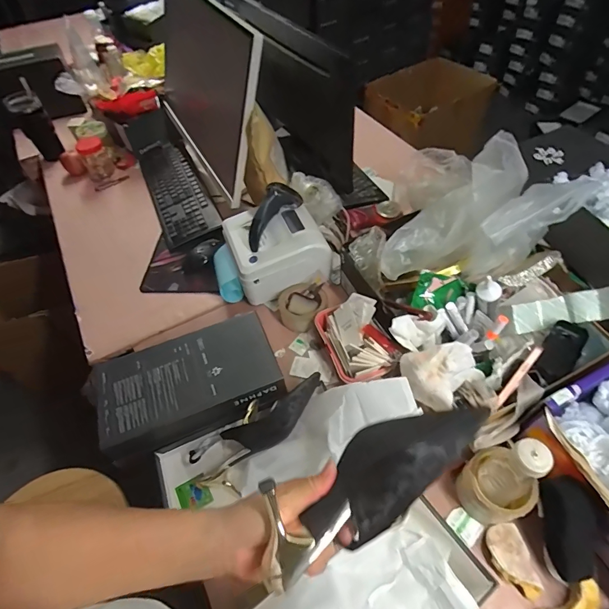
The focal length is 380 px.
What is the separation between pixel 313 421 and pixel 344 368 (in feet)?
0.35

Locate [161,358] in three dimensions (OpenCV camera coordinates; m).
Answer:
(-0.246, 0.093, 0.660)

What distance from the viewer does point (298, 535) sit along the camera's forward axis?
1.035 feet

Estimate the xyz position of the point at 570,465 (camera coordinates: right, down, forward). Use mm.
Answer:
(345, 208, 498)

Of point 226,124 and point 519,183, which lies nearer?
point 519,183

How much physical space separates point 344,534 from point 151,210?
1028 millimetres

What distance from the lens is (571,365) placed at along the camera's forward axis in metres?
0.61

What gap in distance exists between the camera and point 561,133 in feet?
3.34

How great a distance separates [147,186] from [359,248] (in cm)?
71.9

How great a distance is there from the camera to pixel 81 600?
30.8cm

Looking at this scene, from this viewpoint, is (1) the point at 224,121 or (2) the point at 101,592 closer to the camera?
(2) the point at 101,592

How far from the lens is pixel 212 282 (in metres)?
0.86

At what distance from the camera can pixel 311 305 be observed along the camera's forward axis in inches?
31.15

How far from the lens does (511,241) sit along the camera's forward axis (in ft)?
2.11

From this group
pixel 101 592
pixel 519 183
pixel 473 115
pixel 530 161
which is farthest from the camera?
pixel 473 115

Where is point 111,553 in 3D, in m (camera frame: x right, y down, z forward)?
(-0.159, 0.206, 0.317)

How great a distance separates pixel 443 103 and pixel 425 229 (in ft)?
5.20

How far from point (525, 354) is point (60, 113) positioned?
1472mm

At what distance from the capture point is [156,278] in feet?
3.01

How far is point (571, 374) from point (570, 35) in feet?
7.97

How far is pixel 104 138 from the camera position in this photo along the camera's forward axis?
3.639 ft

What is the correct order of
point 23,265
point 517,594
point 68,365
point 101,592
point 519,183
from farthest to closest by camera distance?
1. point 68,365
2. point 23,265
3. point 519,183
4. point 517,594
5. point 101,592
